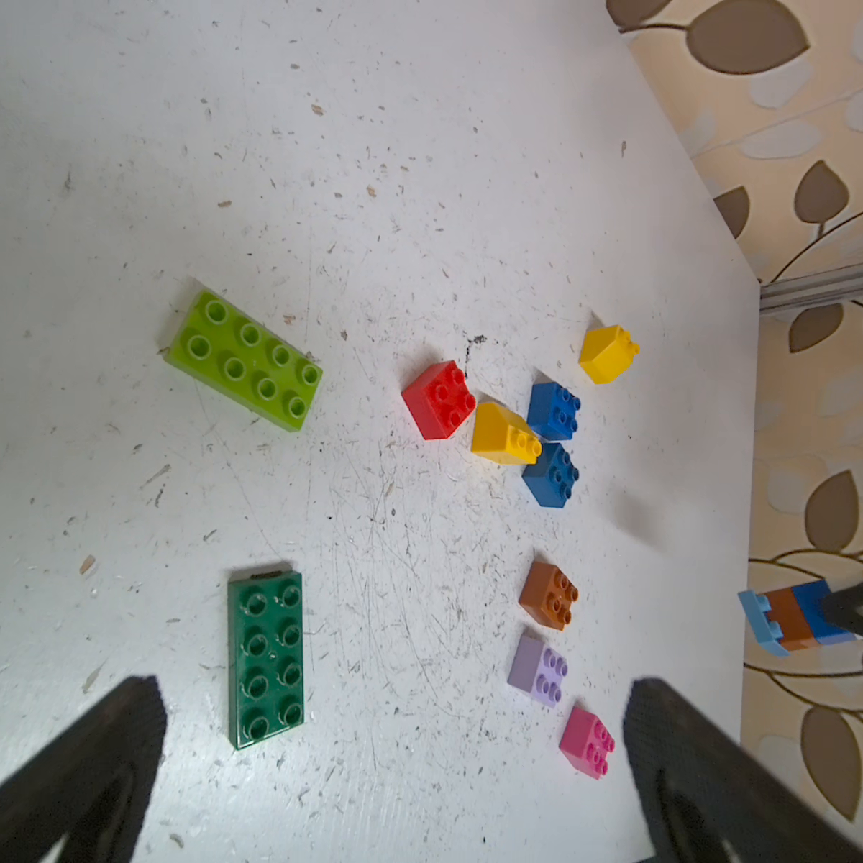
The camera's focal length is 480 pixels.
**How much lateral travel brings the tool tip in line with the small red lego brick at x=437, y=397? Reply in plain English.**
The side offset from the fingertips to the small red lego brick at x=437, y=397 works out to 0.9in to the right.

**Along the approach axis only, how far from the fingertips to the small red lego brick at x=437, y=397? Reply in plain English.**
Along where the gripper points, the separation between its tips and the small red lego brick at x=437, y=397 is 7.2in.

